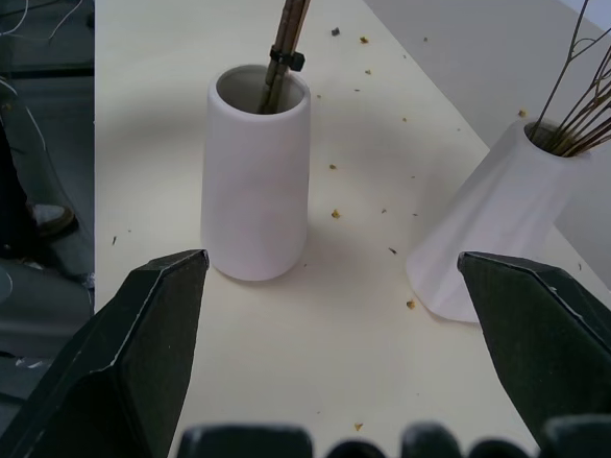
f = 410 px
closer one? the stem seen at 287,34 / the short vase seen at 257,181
the stem
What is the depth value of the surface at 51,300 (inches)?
approx. 19.2 inches
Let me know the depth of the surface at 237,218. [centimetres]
approx. 25.8 centimetres
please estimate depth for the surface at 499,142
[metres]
approx. 0.233 metres
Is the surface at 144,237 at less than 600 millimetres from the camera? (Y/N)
Y
